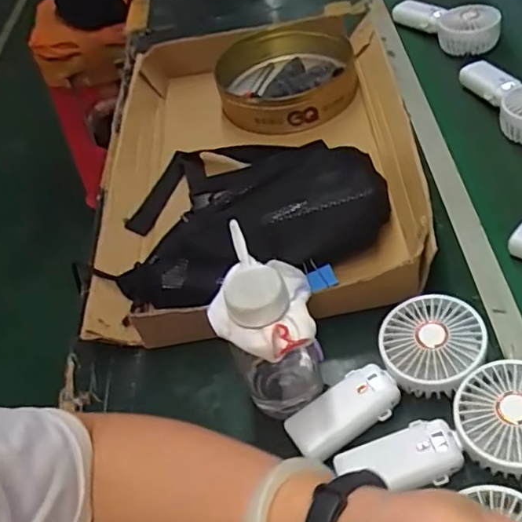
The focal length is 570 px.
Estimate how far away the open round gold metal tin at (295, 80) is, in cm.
80.0
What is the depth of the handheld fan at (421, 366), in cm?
48.6
